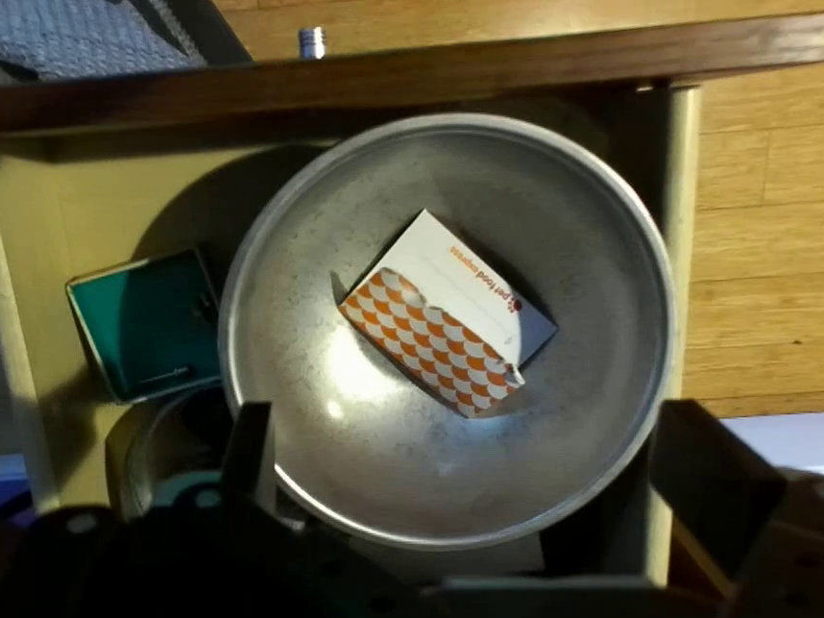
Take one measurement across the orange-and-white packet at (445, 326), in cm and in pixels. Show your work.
Actual span: about 7.0 cm
Edge pixels: (405, 372), (496, 271)
Span in the image = sqrt((496 - 405)^2 + (372 - 271)^2) = 136 px
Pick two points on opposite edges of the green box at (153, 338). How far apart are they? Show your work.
Actual span: about 7.1 cm
Edge pixels: (134, 263), (167, 393)
Span in the image = sqrt((167 - 134)^2 + (393 - 263)^2) = 134 px
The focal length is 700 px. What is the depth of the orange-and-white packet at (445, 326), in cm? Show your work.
Distance from the camera = focal length * actual span / span in the image = 700 * 7.0 / 136 = 36.0 cm
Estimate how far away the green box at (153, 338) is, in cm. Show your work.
Distance from the camera = focal length * actual span / span in the image = 700 * 7.1 / 134 = 37.1 cm
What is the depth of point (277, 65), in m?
0.238
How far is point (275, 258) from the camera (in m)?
0.319
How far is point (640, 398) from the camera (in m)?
0.316
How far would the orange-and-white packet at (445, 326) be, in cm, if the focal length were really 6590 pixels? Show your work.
Distance from the camera = focal length * actual span / span in the image = 6590 * 7.0 / 136 = 339.2 cm
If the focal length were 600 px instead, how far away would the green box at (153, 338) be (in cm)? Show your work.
Distance from the camera = focal length * actual span / span in the image = 600 * 7.1 / 134 = 31.8 cm
